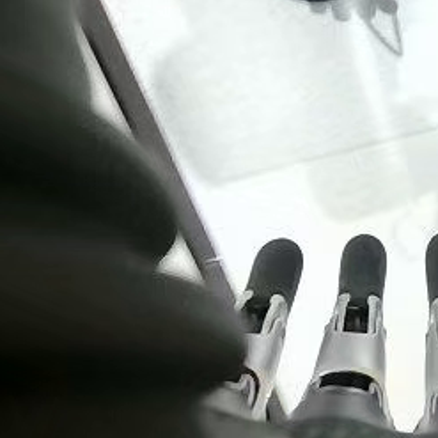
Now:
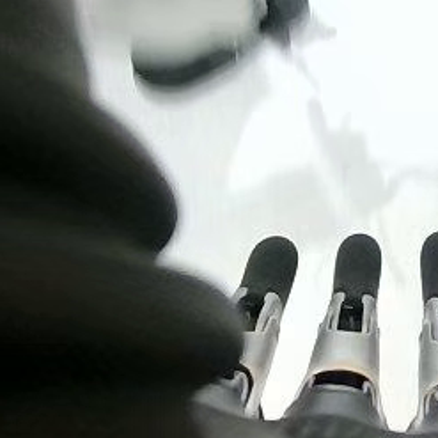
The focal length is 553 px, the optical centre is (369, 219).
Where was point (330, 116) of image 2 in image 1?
[403, 77]
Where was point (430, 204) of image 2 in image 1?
out of view
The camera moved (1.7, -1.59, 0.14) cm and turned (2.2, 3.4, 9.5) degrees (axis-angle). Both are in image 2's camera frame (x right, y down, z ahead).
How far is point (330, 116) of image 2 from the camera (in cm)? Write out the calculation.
Match in image 1: (403, 77)
Lens distortion: small
Without the rotation = (403, 77) rotated by (-2.2, -3.4, -9.5) degrees = (348, 99)
Shift in x = 348 - 330 = 18 px
Pixels from centre = 348 - 369 = -21 px
Depth = (focal length · move right - pixels from centre · move ahead) / shift = (553 · 1.7 - (-21) · 0.14) / 18 = (940.1 - (-2.94)) / 18 = 943.04 / 18 = 52.4 cm
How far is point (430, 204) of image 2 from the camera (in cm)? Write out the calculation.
Match in image 1: out of view, so can't triangulate
Depth by eye ≈ 55.9 cm
